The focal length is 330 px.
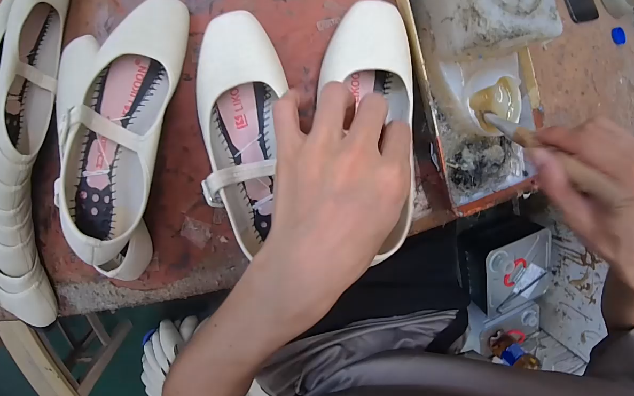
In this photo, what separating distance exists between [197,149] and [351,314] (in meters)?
0.284

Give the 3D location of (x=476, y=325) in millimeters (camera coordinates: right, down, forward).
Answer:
(476, 413, 883)

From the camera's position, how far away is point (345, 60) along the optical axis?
271 mm

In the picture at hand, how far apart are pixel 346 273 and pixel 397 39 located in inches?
8.36

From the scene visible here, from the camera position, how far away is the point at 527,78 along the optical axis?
11.52 inches

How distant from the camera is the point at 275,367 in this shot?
399 mm

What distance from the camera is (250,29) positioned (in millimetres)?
259

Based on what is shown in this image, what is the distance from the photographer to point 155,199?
316 mm

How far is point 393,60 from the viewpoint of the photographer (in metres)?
0.269

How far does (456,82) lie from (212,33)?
9.28 inches

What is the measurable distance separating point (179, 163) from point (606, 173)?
362mm

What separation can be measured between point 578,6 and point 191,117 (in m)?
0.533

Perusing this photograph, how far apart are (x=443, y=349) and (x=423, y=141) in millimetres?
302

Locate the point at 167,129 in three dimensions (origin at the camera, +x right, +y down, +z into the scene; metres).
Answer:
(-0.154, -0.064, 0.304)

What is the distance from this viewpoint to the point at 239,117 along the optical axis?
30.4 centimetres

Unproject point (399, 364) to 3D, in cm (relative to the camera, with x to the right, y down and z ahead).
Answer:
(8.7, 19.8, 34.2)

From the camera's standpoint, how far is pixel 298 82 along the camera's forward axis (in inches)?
12.07

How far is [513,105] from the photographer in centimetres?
28.4
